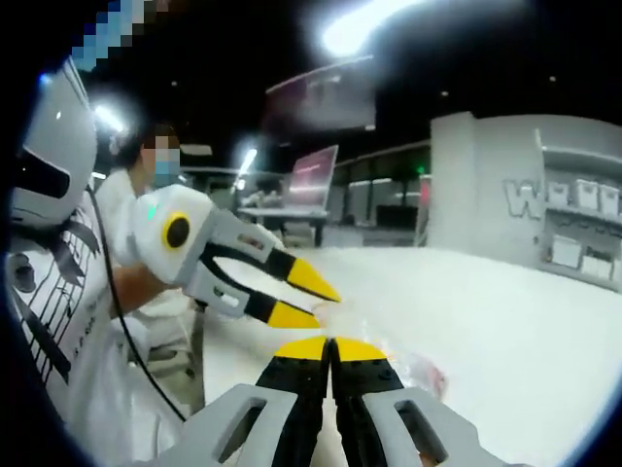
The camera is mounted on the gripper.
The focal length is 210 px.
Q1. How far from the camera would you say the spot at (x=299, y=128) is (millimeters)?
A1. ~764 millimeters

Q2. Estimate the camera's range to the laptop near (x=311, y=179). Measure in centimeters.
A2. ~80.4 centimeters

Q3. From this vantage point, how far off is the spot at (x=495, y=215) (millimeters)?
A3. ~2022 millimeters

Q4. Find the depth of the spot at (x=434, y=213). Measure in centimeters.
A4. ~283.2 centimeters

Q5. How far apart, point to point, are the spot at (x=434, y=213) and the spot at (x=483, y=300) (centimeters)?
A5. ~293.8 centimeters

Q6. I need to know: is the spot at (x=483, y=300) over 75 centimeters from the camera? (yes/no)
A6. no

